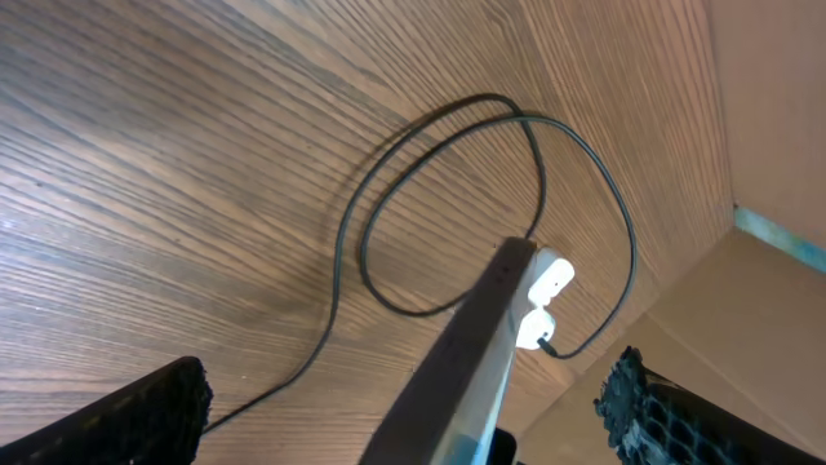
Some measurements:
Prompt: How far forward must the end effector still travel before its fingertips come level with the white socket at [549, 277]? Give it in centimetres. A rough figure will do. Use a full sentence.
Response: Depth-wise, along the approach, the white socket at [549, 277] lies in front of the fingers by 33 cm.

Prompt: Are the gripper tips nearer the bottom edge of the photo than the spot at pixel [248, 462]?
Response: No.

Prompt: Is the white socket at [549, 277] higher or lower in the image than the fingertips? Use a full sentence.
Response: In the image, the white socket at [549, 277] appears higher than the fingertips.

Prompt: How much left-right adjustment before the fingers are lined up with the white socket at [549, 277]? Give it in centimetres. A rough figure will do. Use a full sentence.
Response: To line the gripper up with the white socket at [549, 277], it needs to move 15 cm right.

